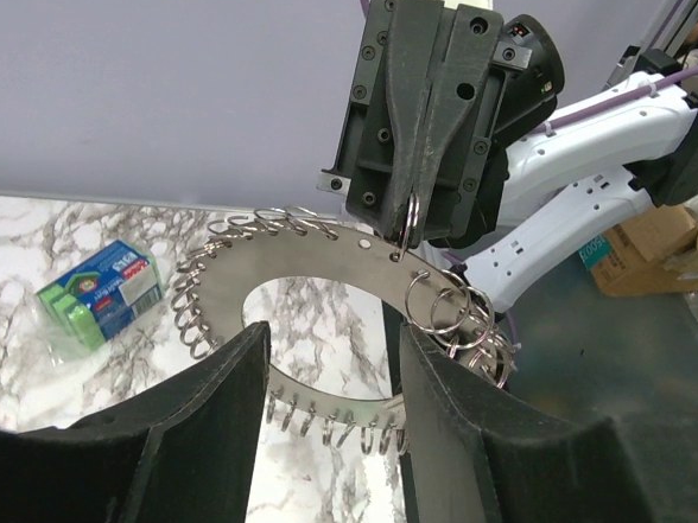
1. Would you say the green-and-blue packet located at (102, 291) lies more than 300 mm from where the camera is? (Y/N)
Y
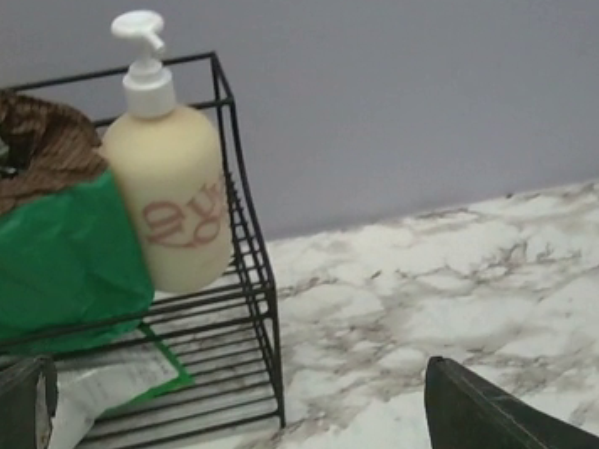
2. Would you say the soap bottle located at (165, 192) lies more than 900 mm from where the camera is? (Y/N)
N
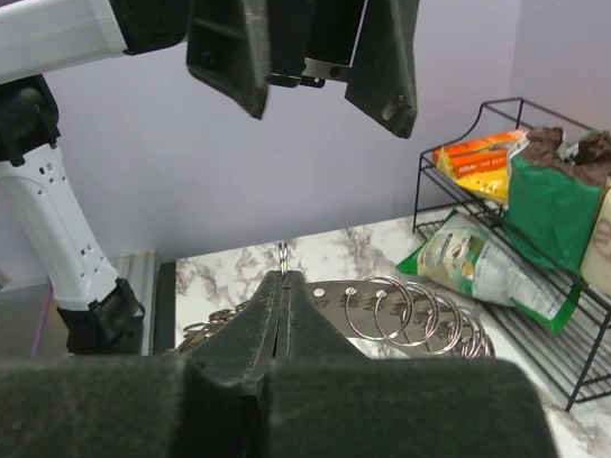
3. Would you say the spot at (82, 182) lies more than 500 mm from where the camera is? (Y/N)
Y
